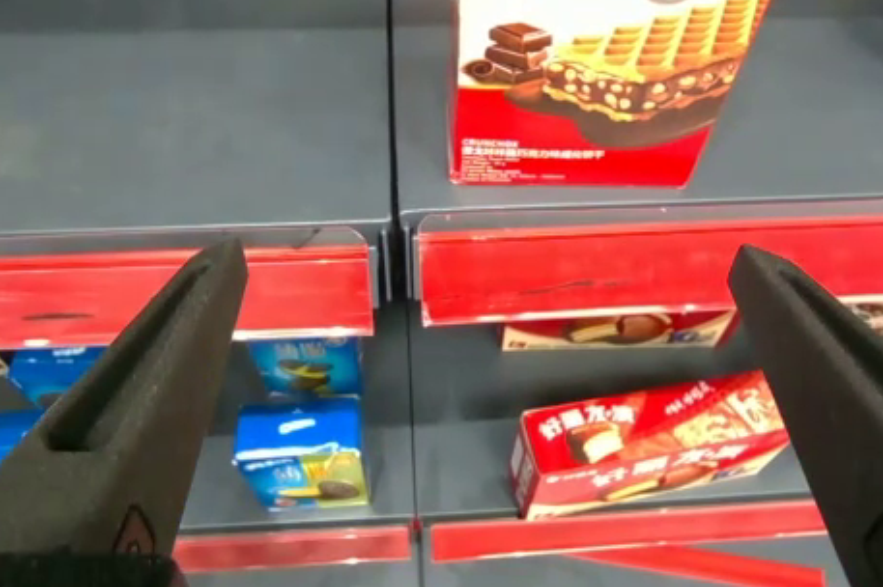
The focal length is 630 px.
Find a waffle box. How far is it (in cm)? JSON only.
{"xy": [611, 20], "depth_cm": 19.5}
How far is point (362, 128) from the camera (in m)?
0.280
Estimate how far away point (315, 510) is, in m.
0.555
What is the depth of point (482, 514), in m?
0.557
